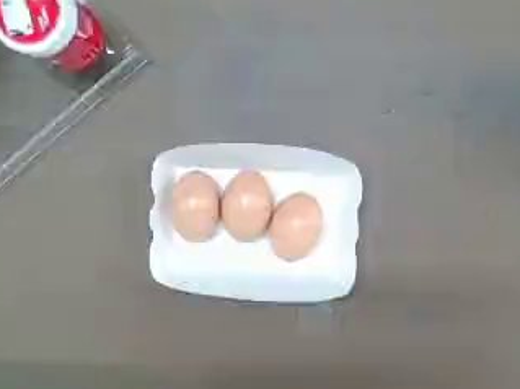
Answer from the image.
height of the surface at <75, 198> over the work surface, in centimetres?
0.0
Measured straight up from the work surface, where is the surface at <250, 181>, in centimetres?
3.2
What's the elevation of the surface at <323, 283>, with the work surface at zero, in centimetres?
2.7
